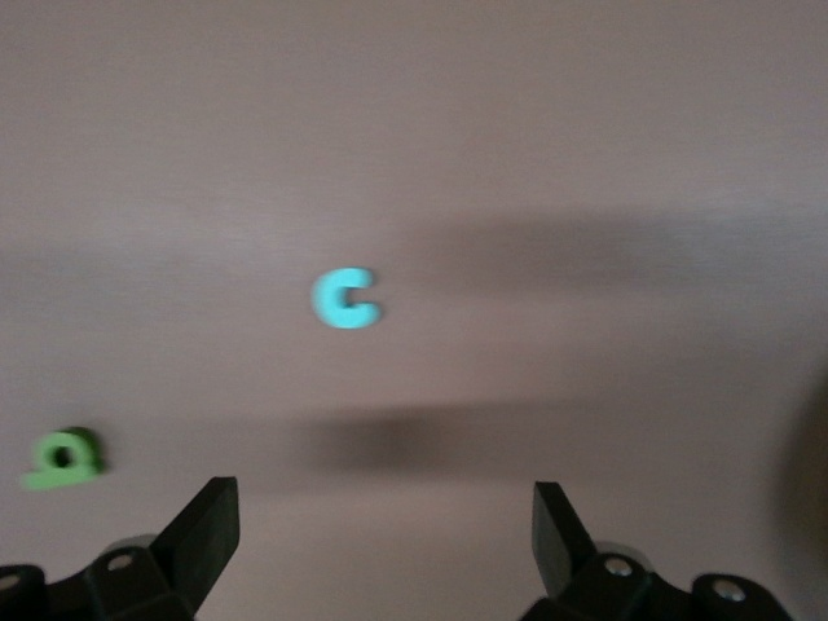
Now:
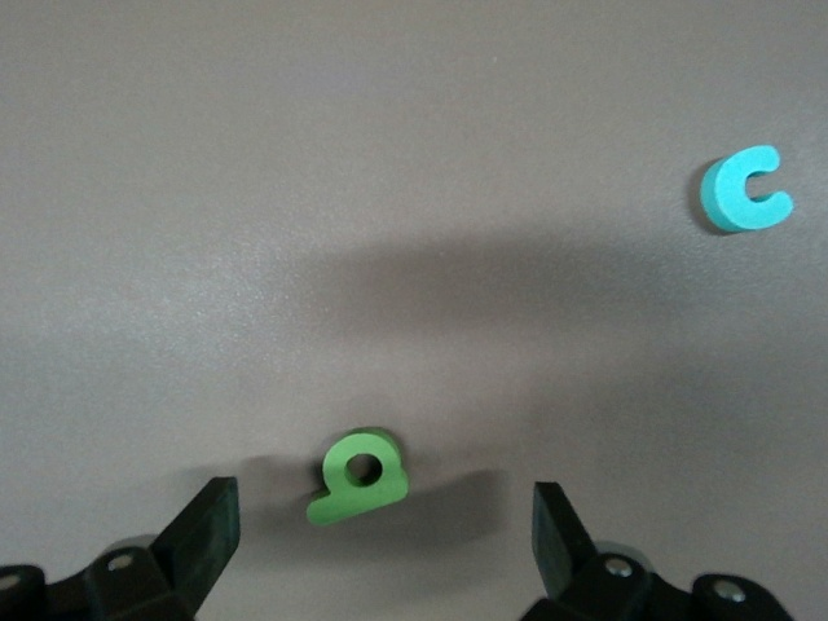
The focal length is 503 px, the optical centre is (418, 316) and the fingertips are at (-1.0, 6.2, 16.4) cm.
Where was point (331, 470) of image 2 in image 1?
[39, 453]
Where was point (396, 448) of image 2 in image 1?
[89, 445]
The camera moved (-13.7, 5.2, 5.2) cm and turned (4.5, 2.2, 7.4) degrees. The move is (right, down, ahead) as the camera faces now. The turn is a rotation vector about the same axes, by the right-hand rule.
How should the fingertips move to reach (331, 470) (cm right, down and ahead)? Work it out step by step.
In image 1: (39, 453)
Lens distortion: small
Corrected for the turn = (39, 453) rotated by (-4.5, -2.2, -7.4) degrees = (21, 554)
Parallax in x = 21 - 331 = -310 px
Pixels from centre = 21 - 418 = -397 px
Depth = (focal length * move right - pixels from centre * move ahead) / parallax = (503 * (-13.7) - (-397) * 5.2) / (-310) = (-6891.1 - (-2064.4)) / (-310) = -4826.7 / (-310) = 15.6 cm
Right of the camera = (x - centre x) * depth / focal length = (331 - 418) * 15.6 / 503 = -2.7 cm
Down from the camera = (y - centre y) * depth / focal length = (470 - 316) * 15.6 / 503 = 4.8 cm
From the fingertips = (right, down, depth) - fingertips = (-2.7, 4.8, 15.6) - (-1.0, 6.2, 16.4) = (-1.7, -1.4, -0.8) cm
Would the fingertips close on that exact spot? maybe
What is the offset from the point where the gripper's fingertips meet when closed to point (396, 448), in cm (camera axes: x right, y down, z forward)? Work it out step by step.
In image 1: (89, 445)
Lens distortion: small
Corrected for the turn = (89, 445) rotated by (-4.5, -2.2, -7.4) degrees = (74, 537)
Parallax in x = 74 - 396 = -322 px
Pixels from centre = 74 - 418 = -344 px
Depth = (focal length * move right - pixels from centre * move ahead) / parallax = (503 * (-13.7) - (-344) * 5.2) / (-322) = (-6891.1 - (-1788.8)) / (-322) = -5102.3 / (-322) = 15.8 cm
Right of the camera = (x - centre x) * depth / focal length = (396 - 418) * 15.8 / 503 = -0.7 cm
Down from the camera = (y - centre y) * depth / focal length = (448 - 316) * 15.8 / 503 = 4.1 cm
From the fingertips = (right, down, depth) - fingertips = (-0.7, 4.1, 15.8) - (-1.0, 6.2, 16.4) = (0.3, -2.1, -0.6) cm
Would the fingertips close on that exact spot? no
